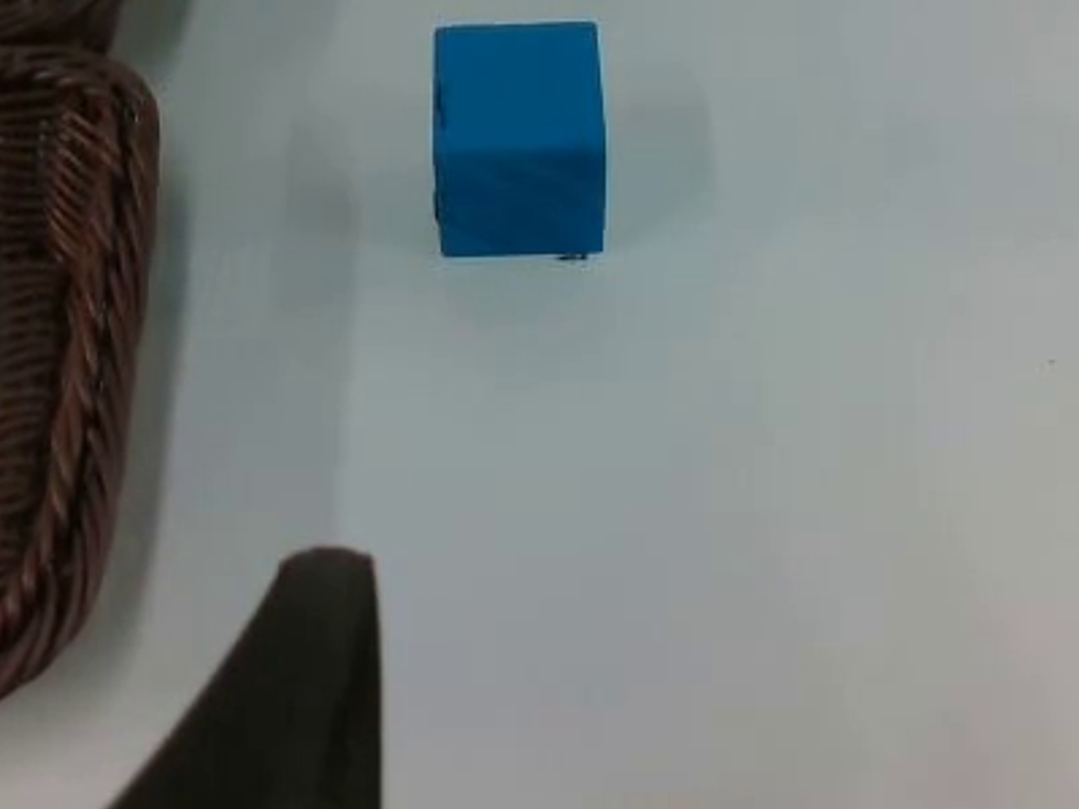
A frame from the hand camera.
**Find the true width of the blue cube located at 520,136. Measure in centimetres.**
about 4.7 cm

**The blue cube located at 520,136 — how long is it? Measure in centimetres.**
about 6.6 cm

